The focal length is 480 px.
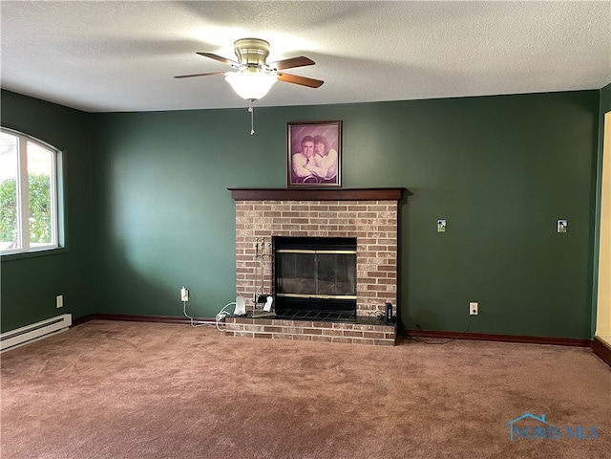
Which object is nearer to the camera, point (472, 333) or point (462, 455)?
point (462, 455)

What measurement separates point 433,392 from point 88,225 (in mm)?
4268

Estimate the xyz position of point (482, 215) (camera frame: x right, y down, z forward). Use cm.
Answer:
(175, -14, 474)

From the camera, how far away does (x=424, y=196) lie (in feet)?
15.9

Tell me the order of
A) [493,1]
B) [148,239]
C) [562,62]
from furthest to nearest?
[148,239]
[562,62]
[493,1]

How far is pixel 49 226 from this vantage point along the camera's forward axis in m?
5.12

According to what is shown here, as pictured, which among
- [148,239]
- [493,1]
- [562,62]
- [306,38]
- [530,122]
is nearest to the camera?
[493,1]

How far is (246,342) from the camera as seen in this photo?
15.5ft

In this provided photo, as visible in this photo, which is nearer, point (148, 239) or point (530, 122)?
point (530, 122)

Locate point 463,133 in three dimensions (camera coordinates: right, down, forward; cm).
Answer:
(156, -95, 475)

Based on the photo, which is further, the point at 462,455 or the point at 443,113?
the point at 443,113

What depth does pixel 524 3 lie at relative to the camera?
7.92 ft

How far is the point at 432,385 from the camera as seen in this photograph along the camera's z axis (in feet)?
11.8

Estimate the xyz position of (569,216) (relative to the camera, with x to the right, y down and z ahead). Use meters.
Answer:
(2.50, -0.12, 4.55)

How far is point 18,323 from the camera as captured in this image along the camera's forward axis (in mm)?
4621

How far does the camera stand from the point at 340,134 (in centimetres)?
499

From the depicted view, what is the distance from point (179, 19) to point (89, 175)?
11.5 ft

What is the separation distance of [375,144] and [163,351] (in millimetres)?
2893

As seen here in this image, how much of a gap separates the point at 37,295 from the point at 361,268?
3293 mm

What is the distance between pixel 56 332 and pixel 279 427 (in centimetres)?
320

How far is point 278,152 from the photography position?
5180mm

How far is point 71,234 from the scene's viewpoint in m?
5.33

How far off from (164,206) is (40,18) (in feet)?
9.79
